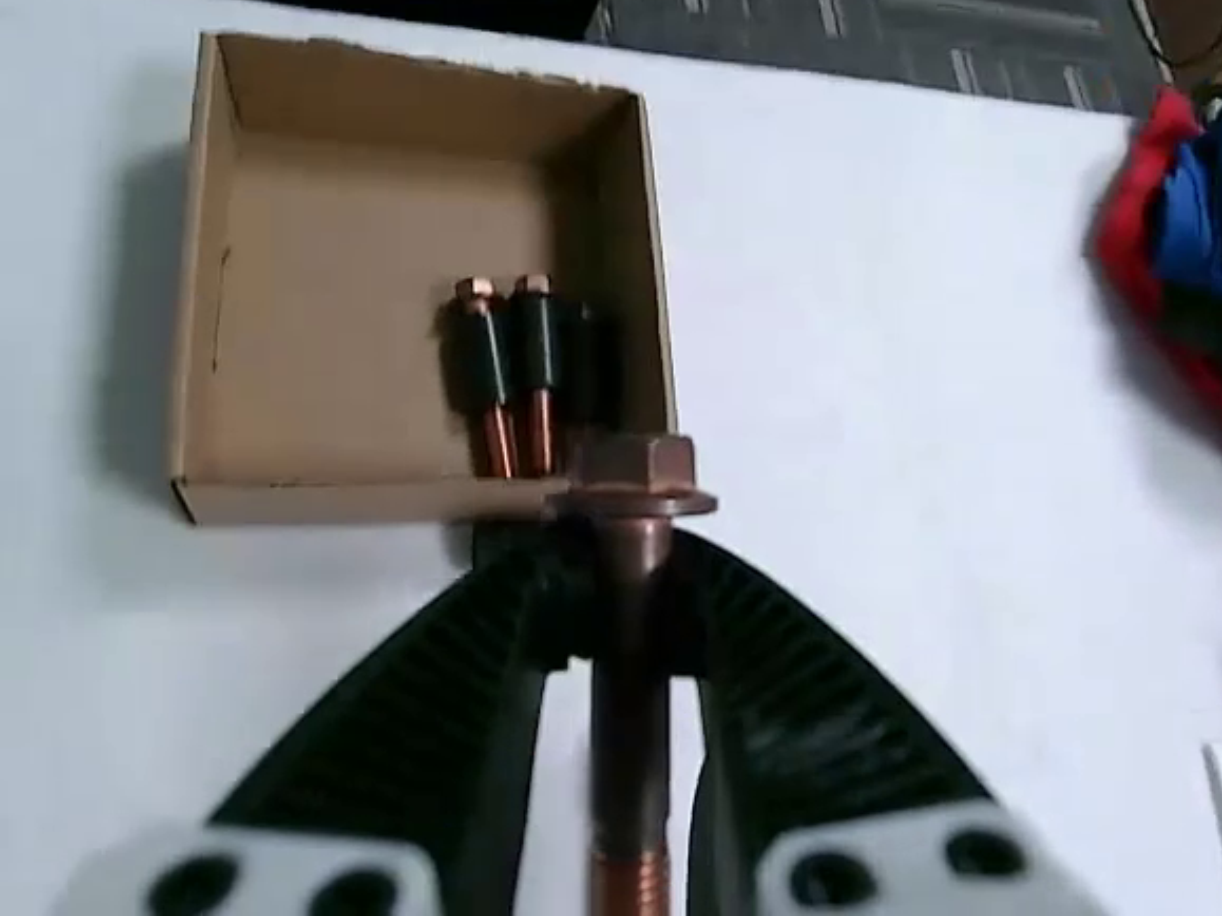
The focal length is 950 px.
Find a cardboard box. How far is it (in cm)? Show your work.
Location: (364, 178)
Opposite edges: (422, 60), (422, 518)
Size in the image = 518 - 60 = 458 px
True size: about 16.9 cm
Distance from the camera = focal length * true size / size in the image = 950 * 16.9 / 458 = 35.1 cm
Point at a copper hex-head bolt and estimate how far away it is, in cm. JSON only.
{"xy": [629, 478], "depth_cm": 12.6}
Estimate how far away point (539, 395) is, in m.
0.35
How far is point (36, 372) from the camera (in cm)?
31.0
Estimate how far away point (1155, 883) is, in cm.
36.9
